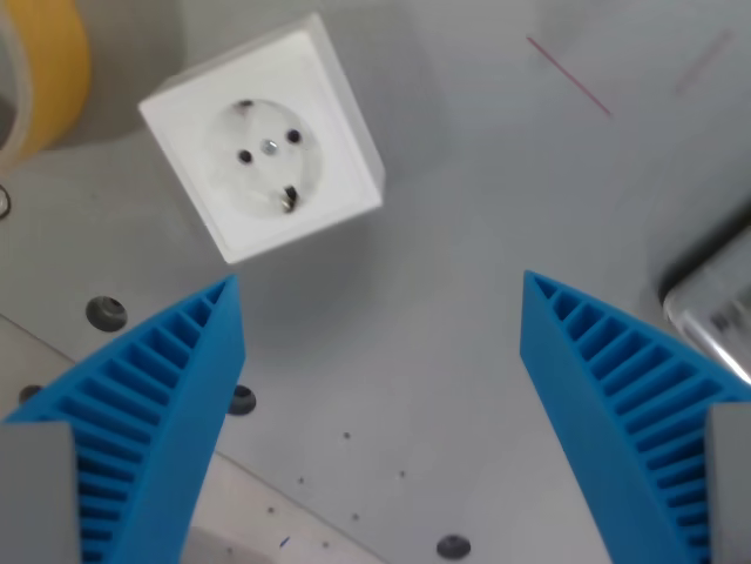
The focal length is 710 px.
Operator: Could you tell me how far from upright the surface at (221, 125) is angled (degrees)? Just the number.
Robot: 31
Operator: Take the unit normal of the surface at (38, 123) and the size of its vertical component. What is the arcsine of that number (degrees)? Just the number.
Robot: 1
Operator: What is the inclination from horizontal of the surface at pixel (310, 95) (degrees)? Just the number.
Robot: 11
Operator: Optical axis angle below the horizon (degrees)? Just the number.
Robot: 65
